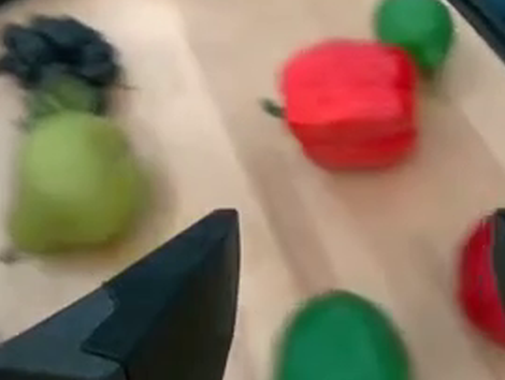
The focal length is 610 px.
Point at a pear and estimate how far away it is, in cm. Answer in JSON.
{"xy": [81, 176], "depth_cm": 34.6}
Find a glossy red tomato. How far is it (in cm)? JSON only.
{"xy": [479, 298], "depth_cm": 27.6}
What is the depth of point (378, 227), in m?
0.354
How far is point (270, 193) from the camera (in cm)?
38.2
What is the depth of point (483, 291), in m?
0.274
